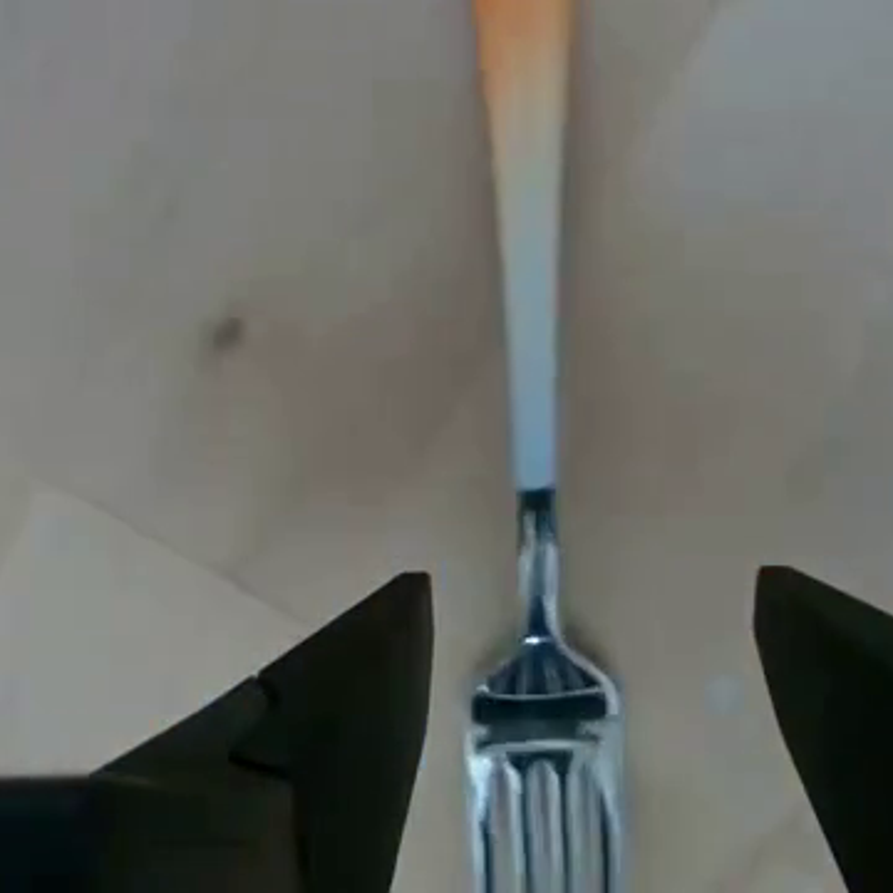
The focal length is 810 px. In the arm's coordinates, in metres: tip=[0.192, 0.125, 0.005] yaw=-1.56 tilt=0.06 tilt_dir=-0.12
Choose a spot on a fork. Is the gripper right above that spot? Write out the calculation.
Fork: at (537, 596)
Where the gripper would land: (578, 555)
Error right in the picture ≈ -0.006 m
Error up in the picture ≈ -0.007 m
Picture right, in the arm's axes = (cos(yaw), sin(yaw)) = (cos(-1.56), sin(-1.56)) = (0.011, -1.000)
Picture up, in the arm's axes = (-sin(yaw), cos(yaw)) = (1.000, 0.011)
Move = error right * picture right + error up * picture up = -0.006 * (0.011, -1.000) + (-0.007) * (1.000, 0.011) = (-0.007, 0.006) m
Target = tip + move = (0.192, 0.125) + (-0.007, 0.006) = (0.185, 0.131) m
Distance to move = sqrt((-0.007)^2 + 0.006^2) = 0.009 m
Lined up (within 0.02 m)? 0.009 < 0.02, so yes
